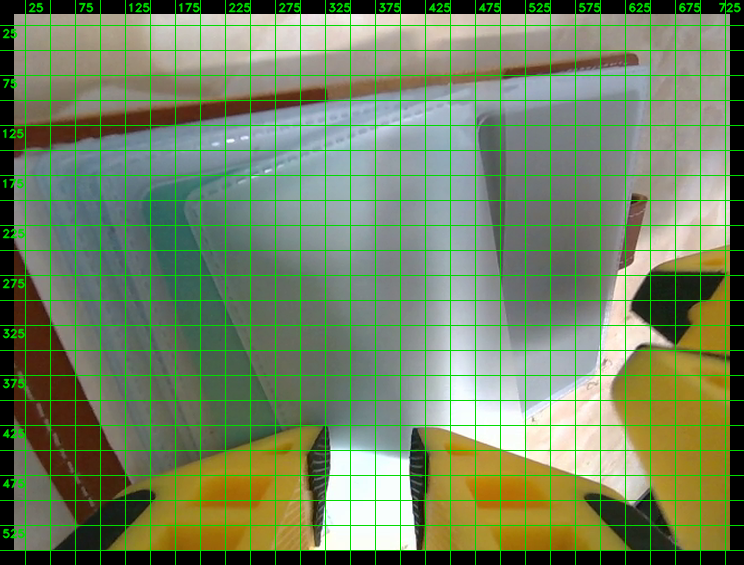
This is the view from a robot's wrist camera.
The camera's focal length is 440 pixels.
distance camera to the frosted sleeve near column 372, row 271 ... 8.1 centimetres
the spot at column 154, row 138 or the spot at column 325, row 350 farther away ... The spot at column 325, row 350
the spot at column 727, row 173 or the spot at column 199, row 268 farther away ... The spot at column 727, row 173
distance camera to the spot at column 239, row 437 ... 8.2 centimetres
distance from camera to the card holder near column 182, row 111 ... 6.7 centimetres
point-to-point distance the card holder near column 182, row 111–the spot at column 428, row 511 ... 7.6 centimetres
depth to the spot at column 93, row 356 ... 6.6 centimetres
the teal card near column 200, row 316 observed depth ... 7.0 centimetres
